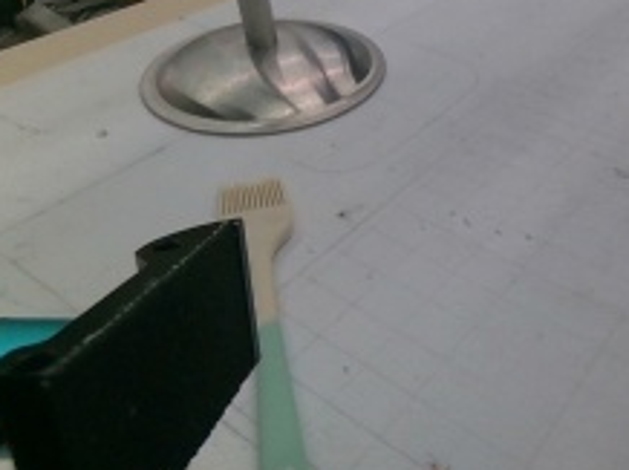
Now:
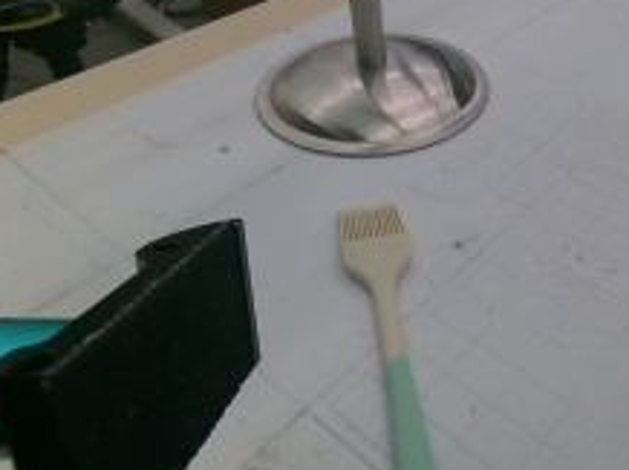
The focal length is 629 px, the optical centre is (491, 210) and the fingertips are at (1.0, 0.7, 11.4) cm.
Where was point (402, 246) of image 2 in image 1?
[282, 217]
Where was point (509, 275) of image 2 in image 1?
[393, 240]
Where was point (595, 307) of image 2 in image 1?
[478, 266]
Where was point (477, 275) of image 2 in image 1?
[360, 242]
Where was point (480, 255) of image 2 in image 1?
[364, 223]
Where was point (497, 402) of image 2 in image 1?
[371, 361]
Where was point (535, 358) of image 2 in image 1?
[413, 318]
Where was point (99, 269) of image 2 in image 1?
out of view
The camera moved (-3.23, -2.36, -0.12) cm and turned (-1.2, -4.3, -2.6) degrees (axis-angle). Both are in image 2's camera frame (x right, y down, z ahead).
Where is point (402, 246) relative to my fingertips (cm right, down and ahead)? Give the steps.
Match in image 1: (282, 217)
Lens distortion: small
Corrected for the turn = (282, 217) rotated by (1.2, 4.3, 2.6) degrees = (333, 196)
Disparity in x = 333 - 402 = -69 px
Pixels from centre = 333 - 491 = -158 px
Depth = (focal length · move right - pixels from centre · move ahead) / disparity = (629 · (-3.23) - (-158) · (-0.12)) / (-69) = (-2031.67 - 18.96) / (-69) = -2050.63 / (-69) = 29.7 cm
Right of the camera = (x - centre x) · depth / focal length = (402 - 491) · 29.7 / 629 = -4.2 cm
Down from the camera = (y - centre y) · depth / focal length = (246 - 210) · 29.7 / 629 = 1.7 cm
Offset = (right, down, depth) - fingertips = (-4.2, 1.7, 29.7) - (1.0, 0.7, 11.4) = (-5.2, 1.0, 18.3) cm
Between the fingers? no
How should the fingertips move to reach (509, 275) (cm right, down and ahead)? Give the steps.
Match in image 1: (393, 240)
Lens distortion: small
Corrected for the turn = (393, 240) rotated by (1.2, 4.3, 2.6) degrees = (440, 223)
Disparity in x = 440 - 509 = -69 px
Pixels from centre = 440 - 491 = -51 px
Depth = (focal length · move right - pixels from centre · move ahead) / disparity = (629 · (-3.23) - (-51) · (-0.12)) / (-69) = (-2031.67 - 6.12) / (-69) = -2037.79 / (-69) = 29.5 cm
Right of the camera = (x - centre x) · depth / focal length = (509 - 491) · 29.5 / 629 = 0.8 cm
Down from the camera = (y - centre y) · depth / focal length = (275 - 210) · 29.5 / 629 = 3.0 cm
Offset = (right, down, depth) - fingertips = (0.8, 3.0, 29.5) - (1.0, 0.7, 11.4) = (-0.2, 2.3, 18.1) cm
Between the fingers? no
